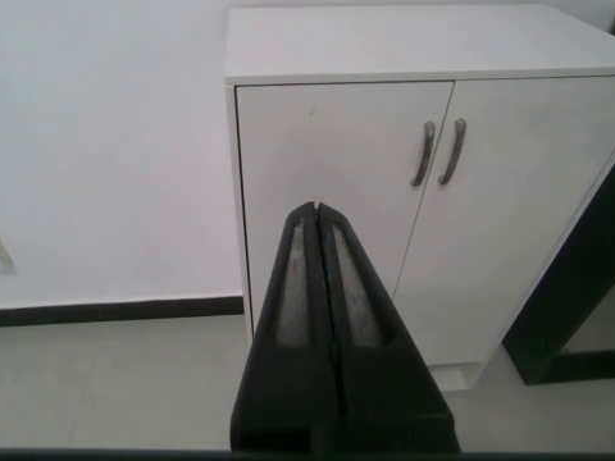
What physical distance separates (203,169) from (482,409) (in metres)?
0.883

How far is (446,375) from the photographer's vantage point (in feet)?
3.533

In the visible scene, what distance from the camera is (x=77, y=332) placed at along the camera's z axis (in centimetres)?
109.5

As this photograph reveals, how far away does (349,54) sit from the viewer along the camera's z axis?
50.7cm

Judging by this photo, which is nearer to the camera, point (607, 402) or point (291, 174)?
point (291, 174)

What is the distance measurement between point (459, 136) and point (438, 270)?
265mm

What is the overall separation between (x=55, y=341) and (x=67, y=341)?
3.1 centimetres

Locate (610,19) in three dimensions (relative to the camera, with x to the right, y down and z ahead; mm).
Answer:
(537, -374, 785)

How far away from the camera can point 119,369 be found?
1.037 meters

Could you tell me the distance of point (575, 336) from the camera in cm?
95.9

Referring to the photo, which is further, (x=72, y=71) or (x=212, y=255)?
(x=212, y=255)

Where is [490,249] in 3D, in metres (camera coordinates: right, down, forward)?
(0.297, 0.031, 0.708)

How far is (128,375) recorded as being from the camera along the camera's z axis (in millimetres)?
1028

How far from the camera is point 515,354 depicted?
1105 mm

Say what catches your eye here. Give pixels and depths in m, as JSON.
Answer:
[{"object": "cabinet", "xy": [437, 51], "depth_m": 0.529}]

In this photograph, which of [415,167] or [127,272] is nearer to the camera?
[415,167]

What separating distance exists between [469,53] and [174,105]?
49.5 centimetres

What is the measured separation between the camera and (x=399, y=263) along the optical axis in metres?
0.699
